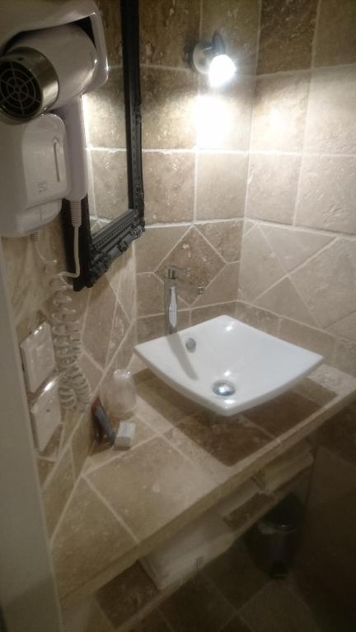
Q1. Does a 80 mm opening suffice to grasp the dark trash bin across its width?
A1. no

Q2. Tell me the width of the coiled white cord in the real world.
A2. 38 mm

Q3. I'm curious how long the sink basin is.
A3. 435 mm

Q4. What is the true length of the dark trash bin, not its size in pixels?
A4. 246 mm

